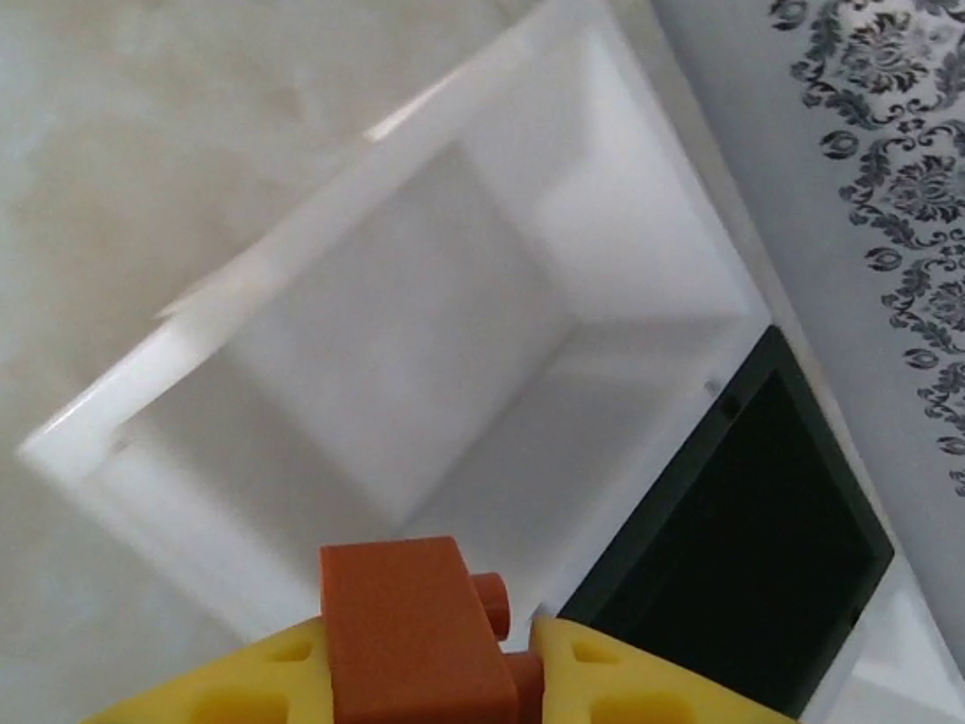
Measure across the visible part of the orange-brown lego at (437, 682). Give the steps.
True size ≈ 2.3 cm
Endpoints: (334, 691), (539, 675)
Apparent size = √((539 − 334)² + (691 − 675)²) = 206 px
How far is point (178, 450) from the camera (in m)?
0.210
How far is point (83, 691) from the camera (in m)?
0.203
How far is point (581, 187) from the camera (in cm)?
22.4
